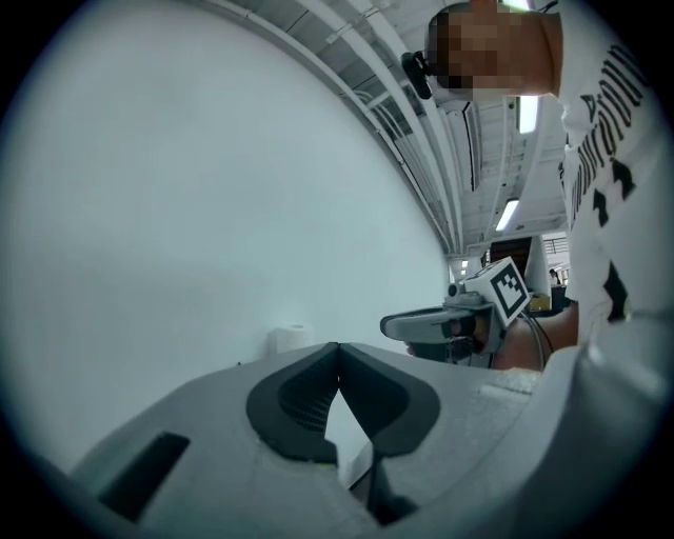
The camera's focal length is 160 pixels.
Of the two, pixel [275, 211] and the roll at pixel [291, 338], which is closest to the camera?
the roll at pixel [291, 338]
